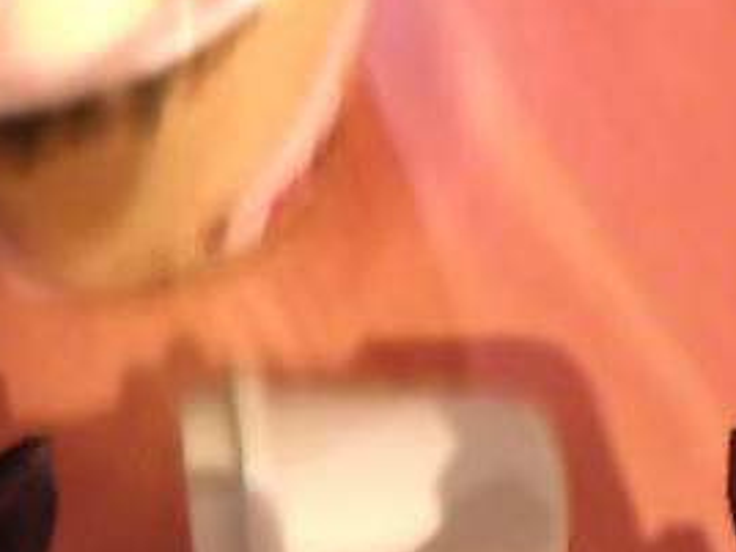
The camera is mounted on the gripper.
nearest pick (the coffee capsule seen at (372,520), the point at (600,473)): The coffee capsule seen at (372,520).
3D distance between the coffee capsule seen at (372,520) and the point at (567,259): 5.5 cm.
the point at (72,457) range from camera: 17.2 cm.
larger camera distance the point at (113,372) or the point at (270,157): The point at (113,372).
camera depth of the point at (567,259): 18.0 cm.
real distance the point at (135,9) to the point at (270,157): 3.3 cm.
the point at (470,267) distance from viewpoint: 17.9 cm.
the point at (135,9) depth (from camera): 15.8 cm.
